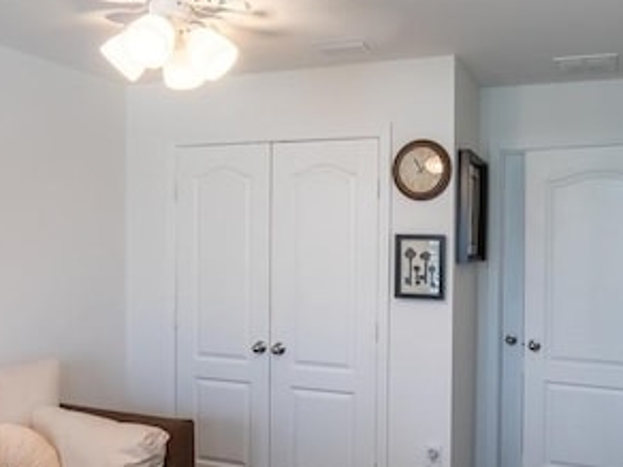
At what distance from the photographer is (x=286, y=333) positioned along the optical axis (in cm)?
347

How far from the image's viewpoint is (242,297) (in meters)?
3.58

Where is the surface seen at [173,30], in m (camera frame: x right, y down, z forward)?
(-0.41, -0.61, 1.99)

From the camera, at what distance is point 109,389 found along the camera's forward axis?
375 centimetres

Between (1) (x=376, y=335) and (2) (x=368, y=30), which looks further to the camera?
(1) (x=376, y=335)

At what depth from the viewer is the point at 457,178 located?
309 cm

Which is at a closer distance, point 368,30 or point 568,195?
point 368,30

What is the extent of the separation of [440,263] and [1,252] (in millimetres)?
2075

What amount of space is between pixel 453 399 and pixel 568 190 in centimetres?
135

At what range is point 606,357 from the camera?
3.38m

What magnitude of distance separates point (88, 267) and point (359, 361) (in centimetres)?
157

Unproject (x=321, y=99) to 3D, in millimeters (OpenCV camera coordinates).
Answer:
(62, -703, 3395)

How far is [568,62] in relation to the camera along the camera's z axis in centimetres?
309

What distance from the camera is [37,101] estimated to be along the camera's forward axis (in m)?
3.32

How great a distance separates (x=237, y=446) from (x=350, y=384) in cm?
78

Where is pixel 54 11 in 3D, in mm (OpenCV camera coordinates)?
(-991, -863, 2621)

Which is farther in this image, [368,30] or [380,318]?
[380,318]

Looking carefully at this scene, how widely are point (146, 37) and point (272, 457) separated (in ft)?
7.99

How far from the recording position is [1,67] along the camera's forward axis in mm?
3147

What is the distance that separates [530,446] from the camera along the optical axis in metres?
3.57

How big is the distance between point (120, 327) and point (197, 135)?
121 centimetres
